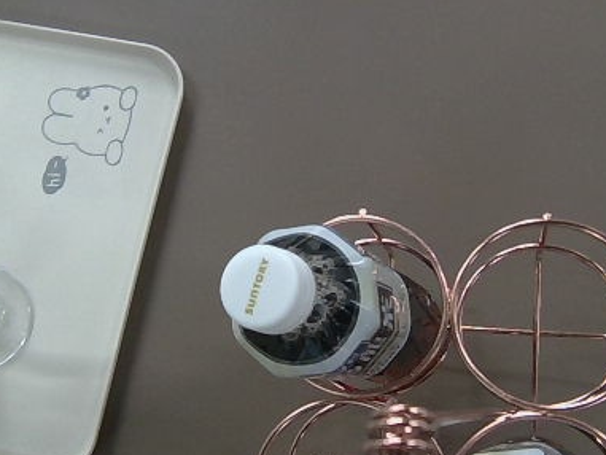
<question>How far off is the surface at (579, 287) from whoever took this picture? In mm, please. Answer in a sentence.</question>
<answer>The range from the camera to the surface at (579, 287) is 489 mm.</answer>
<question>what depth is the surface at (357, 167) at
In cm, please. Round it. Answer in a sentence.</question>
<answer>Seen from the camera, the surface at (357, 167) lies at a depth of 52 cm.</answer>
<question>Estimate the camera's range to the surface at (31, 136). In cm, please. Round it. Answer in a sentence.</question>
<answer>Along the camera's viewing axis, the surface at (31, 136) is 54 cm out.</answer>
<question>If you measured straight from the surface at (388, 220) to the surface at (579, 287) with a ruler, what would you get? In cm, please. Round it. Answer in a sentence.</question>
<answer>Measured point to point, the surface at (388, 220) and the surface at (579, 287) are 14 cm apart.</answer>
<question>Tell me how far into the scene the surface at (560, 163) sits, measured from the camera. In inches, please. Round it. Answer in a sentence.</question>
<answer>Seen from the camera, the surface at (560, 163) lies at a depth of 20 in.</answer>
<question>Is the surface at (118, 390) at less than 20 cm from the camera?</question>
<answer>No.</answer>
